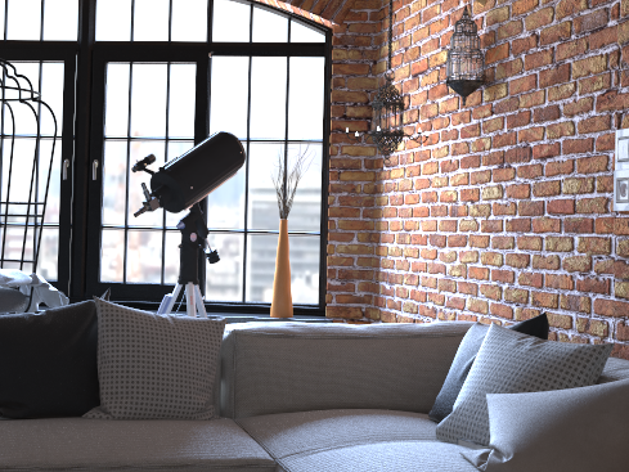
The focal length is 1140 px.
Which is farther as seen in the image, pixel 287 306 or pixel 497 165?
pixel 287 306

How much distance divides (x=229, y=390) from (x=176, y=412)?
379 mm

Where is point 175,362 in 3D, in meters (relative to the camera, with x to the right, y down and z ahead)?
(-0.43, 0.39, 3.55)

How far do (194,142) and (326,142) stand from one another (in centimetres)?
75

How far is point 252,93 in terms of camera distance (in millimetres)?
44149

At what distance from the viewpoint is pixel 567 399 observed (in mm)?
2803

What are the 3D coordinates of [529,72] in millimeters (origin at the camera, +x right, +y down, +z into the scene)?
(803, -613, 4305)

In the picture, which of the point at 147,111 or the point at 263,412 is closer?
the point at 263,412

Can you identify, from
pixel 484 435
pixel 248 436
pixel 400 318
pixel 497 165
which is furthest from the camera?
pixel 400 318

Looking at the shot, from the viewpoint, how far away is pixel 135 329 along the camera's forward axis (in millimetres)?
3531

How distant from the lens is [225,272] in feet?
145

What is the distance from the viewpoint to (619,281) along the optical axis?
143 inches

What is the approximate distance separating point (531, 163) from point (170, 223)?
4026 cm

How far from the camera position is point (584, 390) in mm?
2812

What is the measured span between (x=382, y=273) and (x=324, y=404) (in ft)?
7.11

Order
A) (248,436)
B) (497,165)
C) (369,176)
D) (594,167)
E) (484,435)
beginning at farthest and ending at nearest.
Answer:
1. (369,176)
2. (497,165)
3. (594,167)
4. (248,436)
5. (484,435)

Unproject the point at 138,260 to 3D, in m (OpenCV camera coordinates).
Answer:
(-6.83, 0.94, 43.93)

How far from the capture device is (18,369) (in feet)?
11.3

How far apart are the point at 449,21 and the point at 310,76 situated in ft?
129

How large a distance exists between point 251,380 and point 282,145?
40534 mm

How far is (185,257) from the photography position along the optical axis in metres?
5.38

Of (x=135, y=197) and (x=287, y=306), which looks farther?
(x=135, y=197)

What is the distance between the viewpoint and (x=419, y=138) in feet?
17.9
